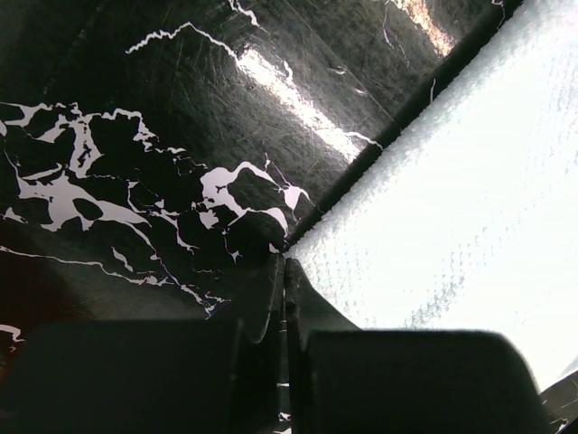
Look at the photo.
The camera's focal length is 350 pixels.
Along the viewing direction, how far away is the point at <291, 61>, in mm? 120 millimetres
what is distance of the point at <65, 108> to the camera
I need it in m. 0.107 metres
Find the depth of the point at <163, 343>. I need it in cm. 3.2 centimetres
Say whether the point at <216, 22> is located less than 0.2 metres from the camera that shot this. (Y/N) Y
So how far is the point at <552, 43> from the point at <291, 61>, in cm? 10.7 centimetres
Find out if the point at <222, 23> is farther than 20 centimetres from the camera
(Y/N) N
